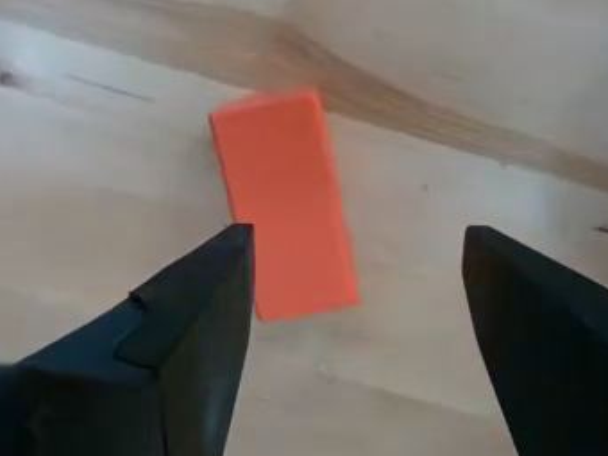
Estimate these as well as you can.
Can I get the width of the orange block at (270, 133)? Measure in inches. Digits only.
1.2
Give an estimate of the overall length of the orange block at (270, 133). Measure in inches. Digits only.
2.4
